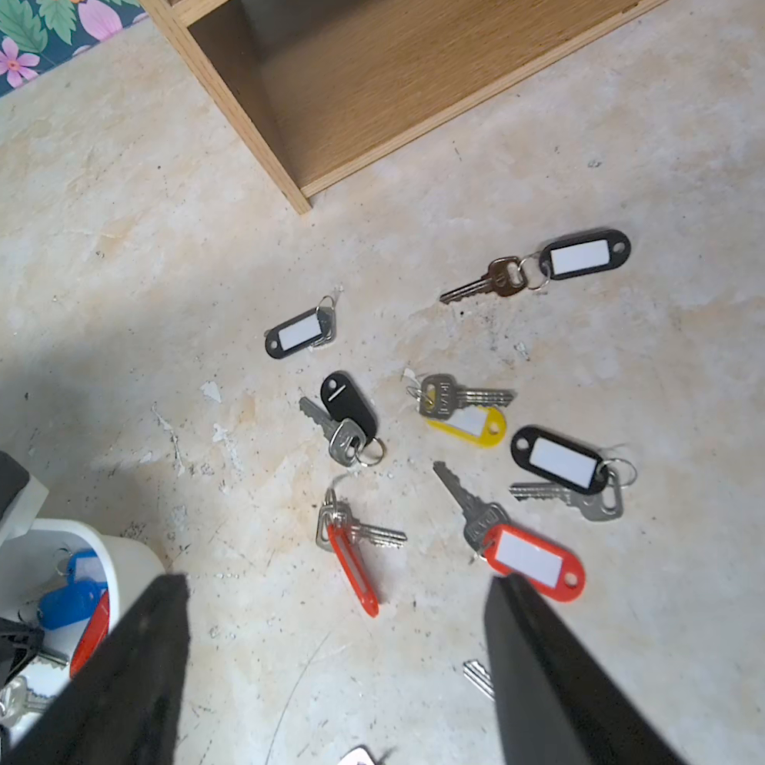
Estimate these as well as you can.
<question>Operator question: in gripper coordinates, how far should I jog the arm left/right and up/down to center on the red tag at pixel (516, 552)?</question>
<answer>Right: 0.098 m; down: 0.133 m</answer>
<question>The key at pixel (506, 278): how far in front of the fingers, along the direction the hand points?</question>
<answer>Approximately 0.229 m</answer>
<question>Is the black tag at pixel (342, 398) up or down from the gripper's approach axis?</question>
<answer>Down</answer>
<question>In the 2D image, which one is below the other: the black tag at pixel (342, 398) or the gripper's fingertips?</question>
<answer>The gripper's fingertips</answer>
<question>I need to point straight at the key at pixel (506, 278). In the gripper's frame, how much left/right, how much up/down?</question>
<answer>Right: 0.111 m; down: 0.038 m</answer>
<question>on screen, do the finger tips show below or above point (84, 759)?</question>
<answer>Above</answer>
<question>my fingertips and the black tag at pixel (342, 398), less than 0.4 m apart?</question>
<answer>Yes</answer>
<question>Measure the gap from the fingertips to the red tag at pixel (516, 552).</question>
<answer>Approximately 0.206 m</answer>
